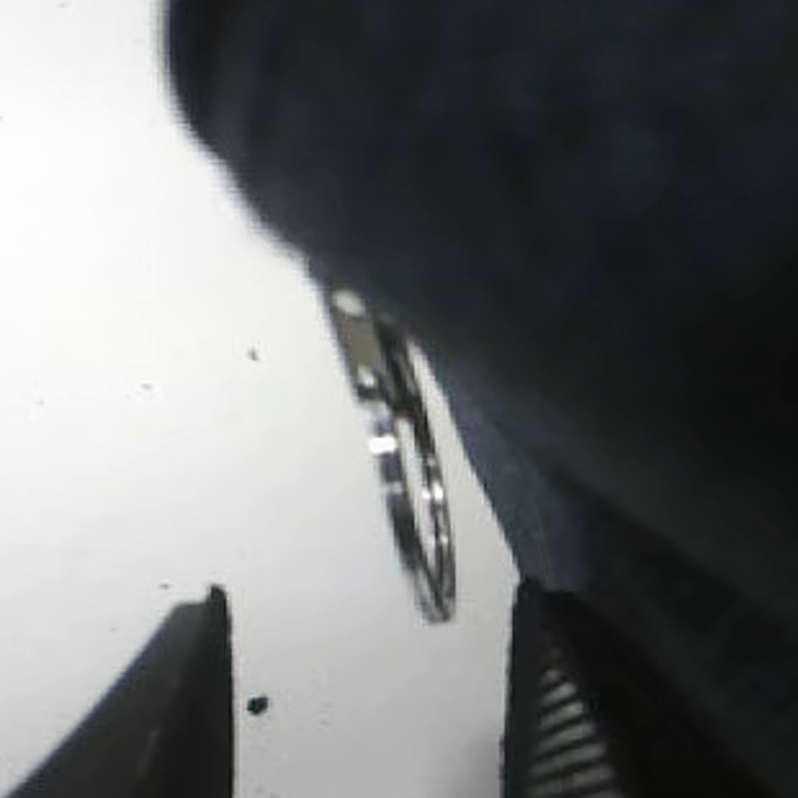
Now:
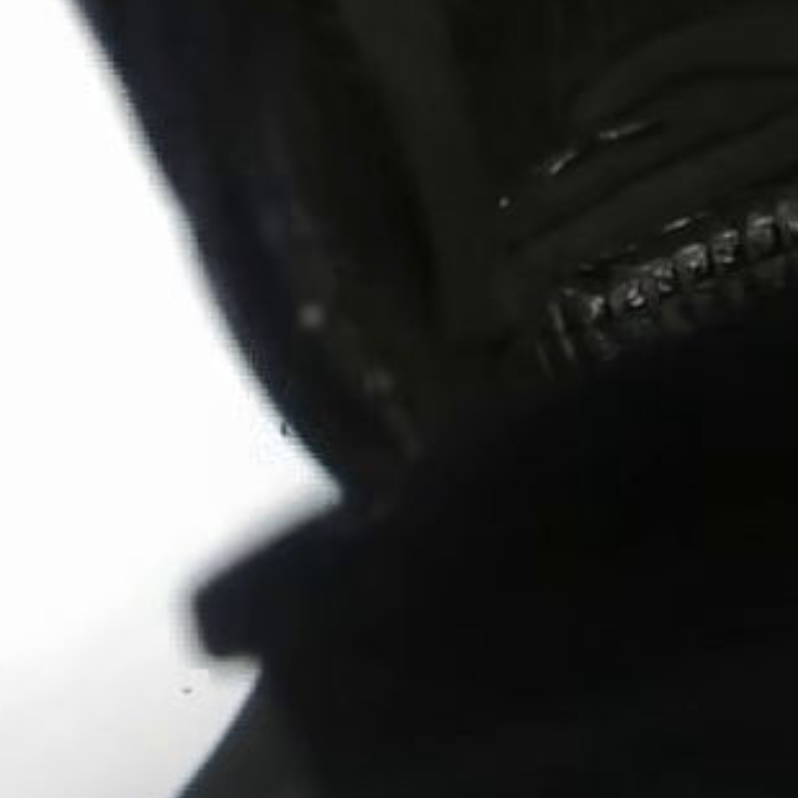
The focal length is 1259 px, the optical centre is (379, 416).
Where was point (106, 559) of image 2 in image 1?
[88, 465]
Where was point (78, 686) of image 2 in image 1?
[59, 577]
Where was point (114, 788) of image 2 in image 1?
[92, 667]
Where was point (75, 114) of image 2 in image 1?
[65, 66]
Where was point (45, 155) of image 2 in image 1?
[35, 103]
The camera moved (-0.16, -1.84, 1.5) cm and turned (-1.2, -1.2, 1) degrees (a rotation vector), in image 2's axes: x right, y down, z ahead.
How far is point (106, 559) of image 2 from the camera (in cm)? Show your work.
Same point in image 1: (88, 465)
Lens distortion: small
With the camera's turn undone = (88, 465) rotated by (1.2, 1.2, -1) degrees = (116, 443)
Parallax in y = 443 - 559 = -116 px
Pixels from centre = 443 - 416 = 27 px
Depth = (focal length * move down - pixels from centre * move ahead) / parallax = (1259 * (-1.84) - 27 * 1.5) / (-116) = (-2316.56 - 40.5) / (-116) = -2357.06 / (-116) = 20.3 cm
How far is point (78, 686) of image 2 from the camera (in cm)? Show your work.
Same point in image 1: (59, 577)
Lens distortion: small
With the camera's turn undone = (59, 577) rotated by (1.2, 1.2, -1) degrees = (90, 555)
Parallax in y = 555 - 686 = -131 px
Pixels from centre = 555 - 416 = 139 px
Depth = (focal length * move down - pixels from centre * move ahead) / parallax = (1259 * (-1.84) - 139 * 1.5) / (-131) = (-2316.56 - 208.5) / (-131) = -2525.06 / (-131) = 19.3 cm
